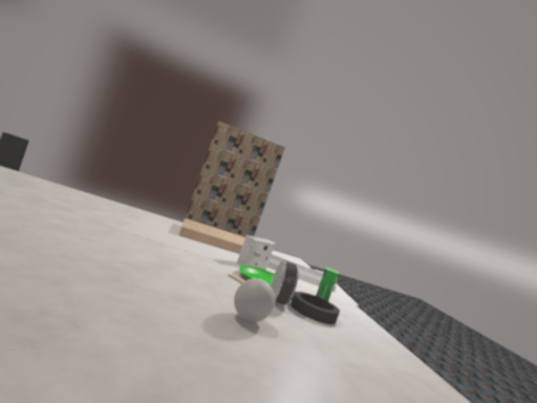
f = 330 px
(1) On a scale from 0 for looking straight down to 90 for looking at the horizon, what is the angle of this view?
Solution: around 89°
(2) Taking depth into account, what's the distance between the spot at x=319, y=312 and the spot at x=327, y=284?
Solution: around 11.6 cm
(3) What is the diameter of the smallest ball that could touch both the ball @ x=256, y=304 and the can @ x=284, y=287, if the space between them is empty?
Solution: around 8.0 cm
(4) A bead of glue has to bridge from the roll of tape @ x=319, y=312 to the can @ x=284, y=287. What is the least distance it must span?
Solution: around 1.2 cm
